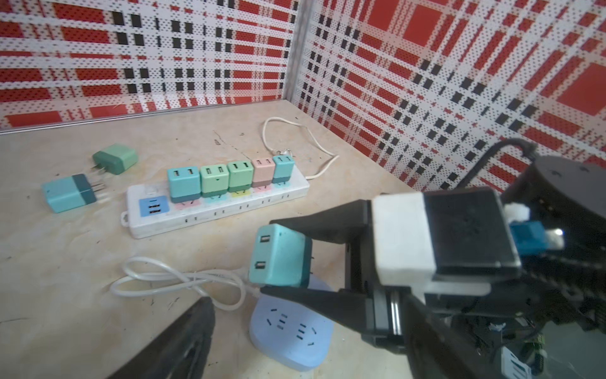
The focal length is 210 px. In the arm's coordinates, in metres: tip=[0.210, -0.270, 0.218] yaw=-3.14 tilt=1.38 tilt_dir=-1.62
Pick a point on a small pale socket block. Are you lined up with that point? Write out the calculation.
Small pale socket block: at (292, 335)
Going straight down, the gripper lands: below the image
Error right in the image ≈ 0.030 m
Error up in the image ≈ 0.053 m
Image right, in the arm's axes = (cos(yaw), sin(yaw)) = (cos(-3.14), sin(-3.14)) = (-1.000, -0.002)
Image up, in the arm's axes = (-sin(yaw), cos(yaw)) = (0.002, -1.000)
Move = error right × image right + error up × image up = 0.030 × (-1.000, -0.002) + 0.053 × (0.002, -1.000) = (-0.030, -0.053) m
New position = tip + move = (0.210, -0.270) + (-0.030, -0.053) = (0.180, -0.323) m
Distance to move = √((-0.030)² + (-0.053)²) = 0.061 m
Lined up (within 0.02 m)? 0.061 ≥ 0.02, so no
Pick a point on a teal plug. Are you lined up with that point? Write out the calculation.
Teal plug: at (278, 259)
Going straight down, the gripper lands: below the image
Error right in the image ≈ -0.010 m
Error up in the image ≈ 0.048 m
Image right, in the arm's axes = (cos(yaw), sin(yaw)) = (cos(-3.14), sin(-3.14)) = (-1.000, -0.002)
Image up, in the arm's axes = (-sin(yaw), cos(yaw)) = (0.002, -1.000)
Move = error right × image right + error up × image up = -0.010 × (-1.000, -0.002) + 0.048 × (0.002, -1.000) = (0.010, -0.048) m
New position = tip + move = (0.210, -0.270) + (0.010, -0.048) = (0.220, -0.318) m
Distance to move = √(0.010² + (-0.048)²) = 0.049 m
Lined up (within 0.02 m)? 0.049 ≥ 0.02, so no
